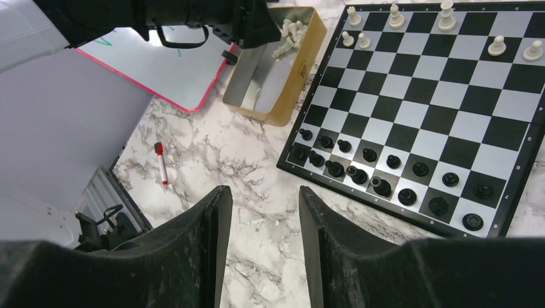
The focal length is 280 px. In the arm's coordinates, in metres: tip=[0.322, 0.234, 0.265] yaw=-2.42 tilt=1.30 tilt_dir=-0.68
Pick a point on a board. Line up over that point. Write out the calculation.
Board: at (428, 102)
Going straight down, the gripper lands at: (368, 232)
Offset right in the picture ≈ 0.092 m
Offset up in the picture ≈ 0.148 m
Picture right, in the arm's axes = (cos(yaw), sin(yaw)) = (cos(-2.42), sin(-2.42)) = (-0.751, -0.661)
Picture up, in the arm's axes = (-sin(yaw), cos(yaw)) = (0.661, -0.751)
Move = offset right * picture right + offset up * picture up = 0.092 * (-0.751, -0.661) + 0.148 * (0.661, -0.751) = (0.029, -0.172) m
New position = tip + move = (0.322, 0.234) + (0.029, -0.172) = (0.351, 0.062) m
Length of the move = sqrt(0.029^2 + (-0.172)^2) = 0.174 m
Lined up to begin with (within 0.02 m)? 0.174 >= 0.02, so no
